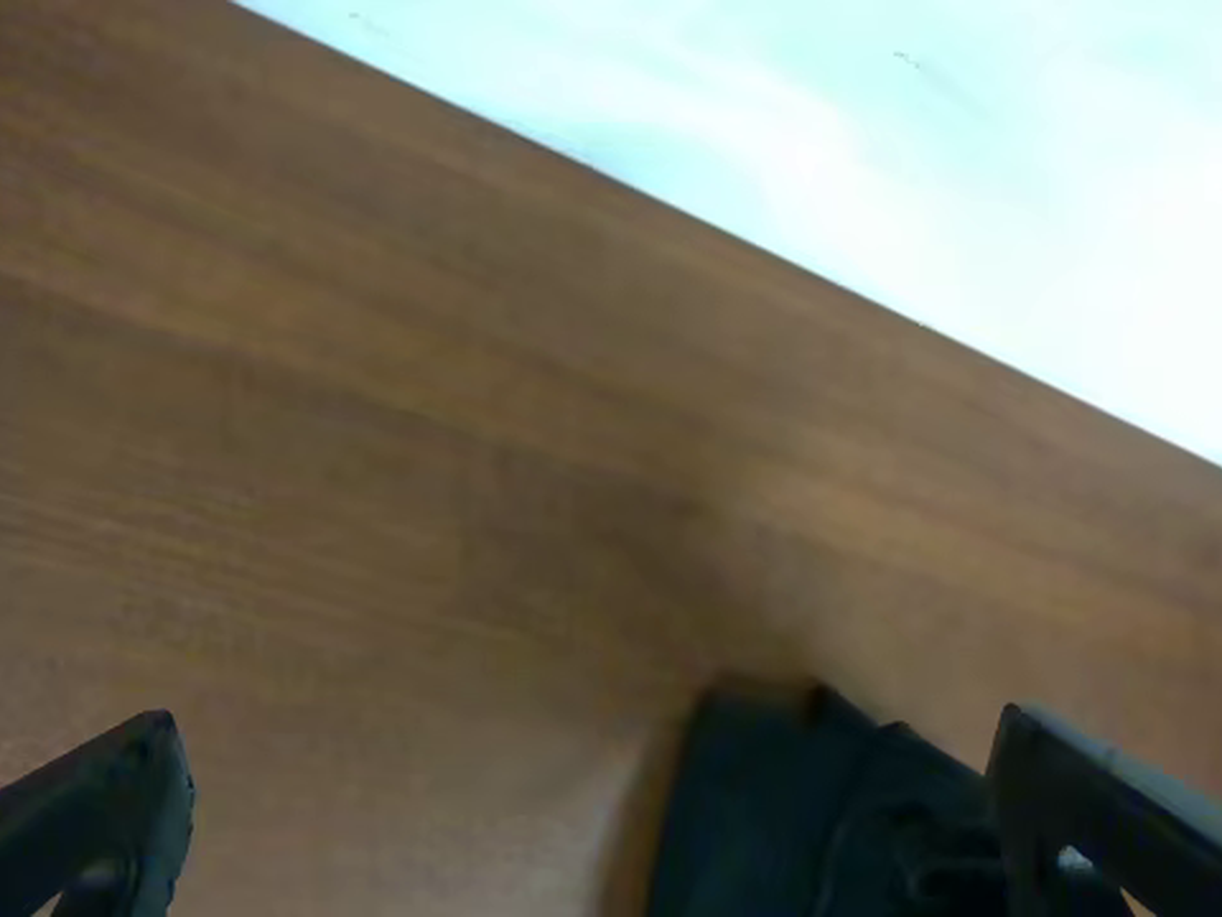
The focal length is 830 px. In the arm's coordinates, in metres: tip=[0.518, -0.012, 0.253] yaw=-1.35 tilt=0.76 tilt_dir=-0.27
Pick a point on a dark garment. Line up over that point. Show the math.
Dark garment: at (828, 816)
Going straight down, the gripper lands at: (323, 660)
Offset right in the image ≈ 0.249 m
Offset up in the image ≈ -0.078 m
Image right, in the arm's axes = (cos(yaw), sin(yaw)) = (cos(-1.35), sin(-1.35)) = (0.219, -0.976)
Image up, in the arm's axes = (-sin(yaw), cos(yaw)) = (0.976, 0.219)
Move = offset right · image right + offset up · image up = 0.249 · (0.219, -0.976) + (-0.078) · (0.976, 0.219) = (-0.022, -0.260) m
Target = tip + move = (0.518, -0.012) + (-0.022, -0.260) = (0.496, -0.272) m
Length of the move = √((-0.022)² + (-0.260)²) = 0.261 m
Lined up before moving (within 0.02 m)? 0.261 ≥ 0.02, so no
